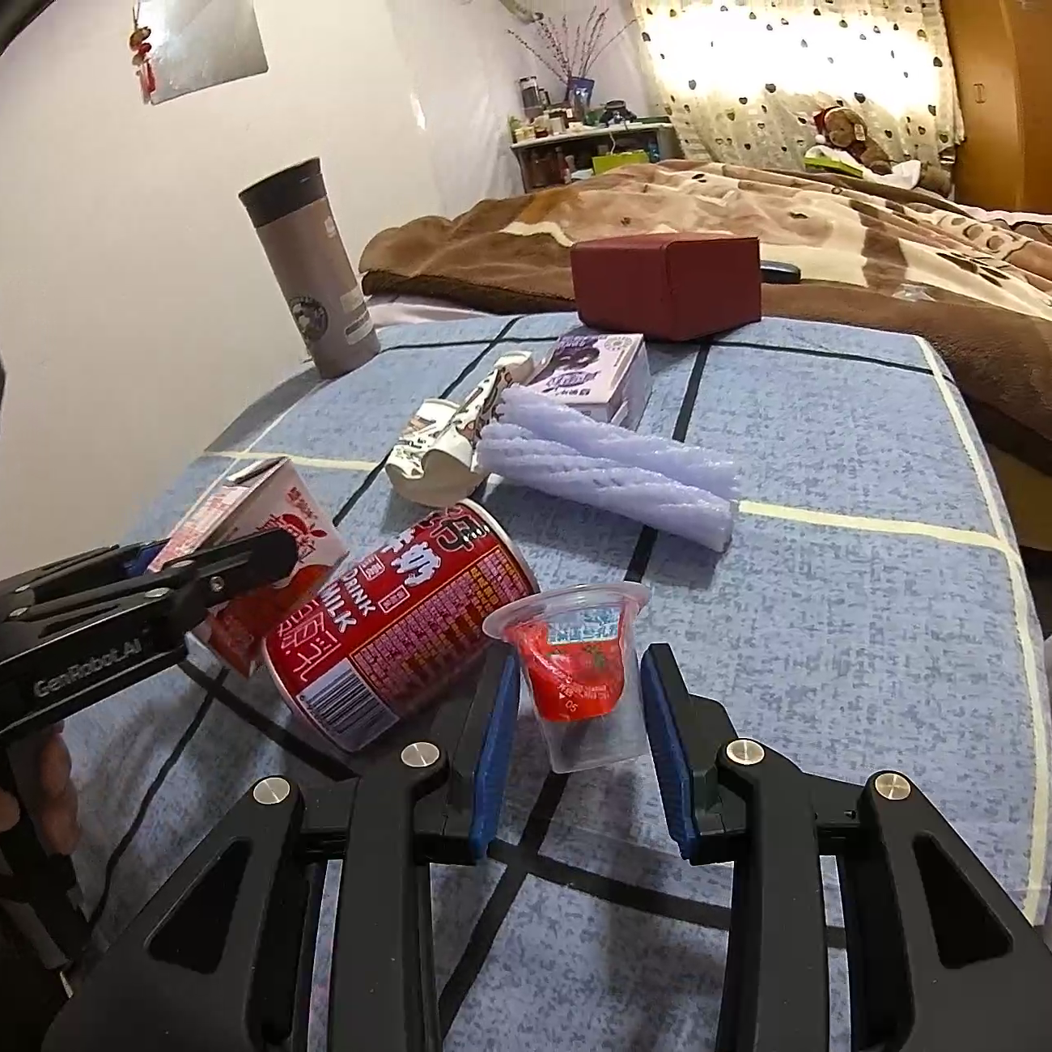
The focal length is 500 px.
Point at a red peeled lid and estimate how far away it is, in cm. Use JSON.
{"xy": [582, 672], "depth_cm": 10.8}
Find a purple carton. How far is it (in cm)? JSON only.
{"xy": [586, 376], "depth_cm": 22.5}
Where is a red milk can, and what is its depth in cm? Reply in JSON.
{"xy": [408, 632], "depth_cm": 13.3}
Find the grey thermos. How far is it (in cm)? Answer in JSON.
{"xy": [311, 267], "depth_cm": 32.2}
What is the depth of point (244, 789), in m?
0.142
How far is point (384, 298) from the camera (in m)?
0.609
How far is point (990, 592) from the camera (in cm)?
14.1
